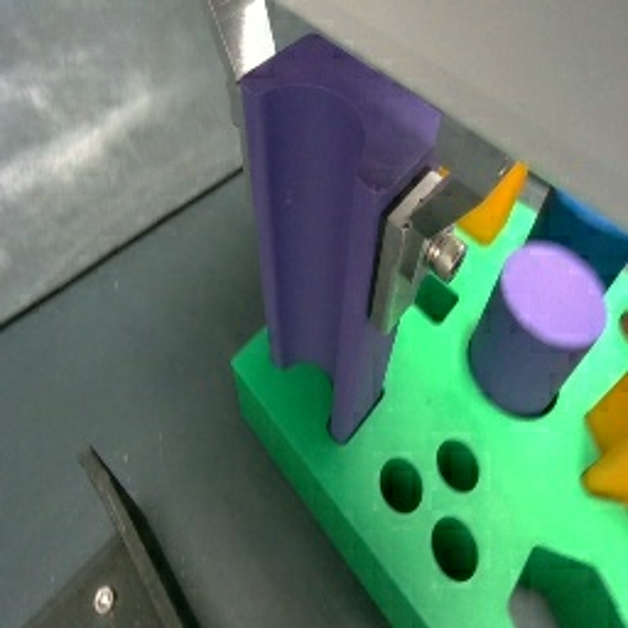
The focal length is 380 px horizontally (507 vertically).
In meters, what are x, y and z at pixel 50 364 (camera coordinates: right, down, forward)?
(-0.190, 0.028, 0.281)

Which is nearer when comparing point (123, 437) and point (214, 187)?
point (123, 437)

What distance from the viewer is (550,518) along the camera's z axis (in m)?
0.184

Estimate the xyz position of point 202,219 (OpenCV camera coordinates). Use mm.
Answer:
(-97, -66, 356)

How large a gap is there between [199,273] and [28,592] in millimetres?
193

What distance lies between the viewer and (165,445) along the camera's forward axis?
0.830ft

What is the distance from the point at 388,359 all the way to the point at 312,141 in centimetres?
10.1

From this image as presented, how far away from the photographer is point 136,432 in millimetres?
257

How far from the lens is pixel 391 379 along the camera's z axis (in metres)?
0.220

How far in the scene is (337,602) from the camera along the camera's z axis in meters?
0.211

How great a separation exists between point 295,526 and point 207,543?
0.172 feet

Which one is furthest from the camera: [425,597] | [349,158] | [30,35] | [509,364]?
[30,35]

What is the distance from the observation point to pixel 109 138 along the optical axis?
1.079ft

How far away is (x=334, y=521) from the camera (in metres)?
0.202

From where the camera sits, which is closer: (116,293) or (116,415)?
(116,415)

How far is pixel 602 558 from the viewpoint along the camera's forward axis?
0.176 meters

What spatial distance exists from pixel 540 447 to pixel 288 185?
0.167 metres

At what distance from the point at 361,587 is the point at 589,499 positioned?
0.122 meters

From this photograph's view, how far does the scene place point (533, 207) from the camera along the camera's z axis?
14.43 inches

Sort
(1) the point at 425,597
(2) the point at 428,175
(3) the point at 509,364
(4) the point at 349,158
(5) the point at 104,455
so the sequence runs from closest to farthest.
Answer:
(2) the point at 428,175, (4) the point at 349,158, (1) the point at 425,597, (3) the point at 509,364, (5) the point at 104,455

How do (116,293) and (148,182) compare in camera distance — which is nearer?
(116,293)

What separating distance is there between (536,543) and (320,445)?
0.108 meters

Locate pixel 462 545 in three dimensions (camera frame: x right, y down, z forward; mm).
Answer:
(79, 88, 192)
